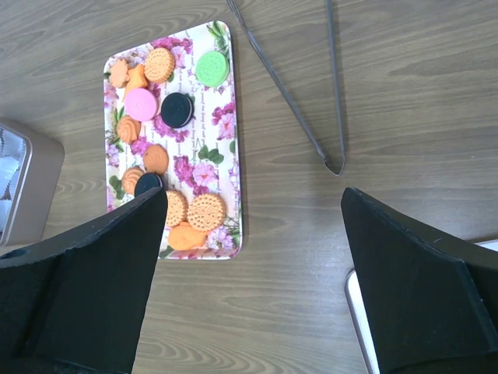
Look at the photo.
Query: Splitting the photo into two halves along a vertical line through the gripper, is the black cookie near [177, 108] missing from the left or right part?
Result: Right.
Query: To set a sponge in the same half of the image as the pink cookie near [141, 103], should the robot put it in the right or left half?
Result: Left.
